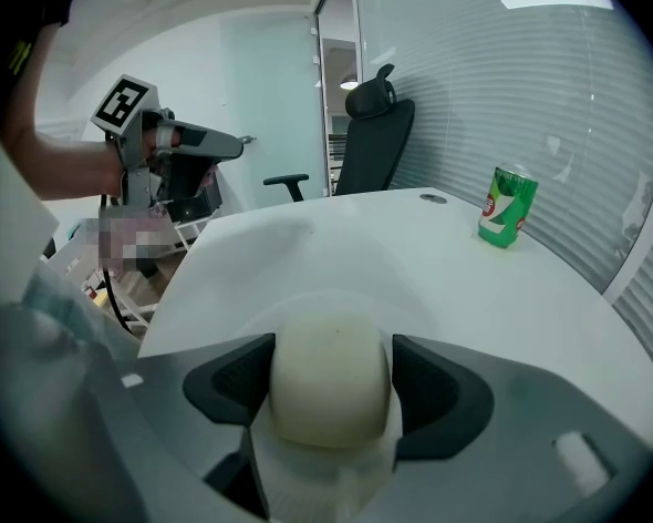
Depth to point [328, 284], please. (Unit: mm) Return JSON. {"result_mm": 161}
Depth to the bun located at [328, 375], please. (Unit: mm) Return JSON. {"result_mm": 65}
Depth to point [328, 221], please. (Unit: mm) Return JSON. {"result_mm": 271}
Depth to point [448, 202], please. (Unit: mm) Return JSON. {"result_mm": 323}
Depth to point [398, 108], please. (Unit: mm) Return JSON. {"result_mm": 362}
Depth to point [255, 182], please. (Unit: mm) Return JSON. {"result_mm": 1526}
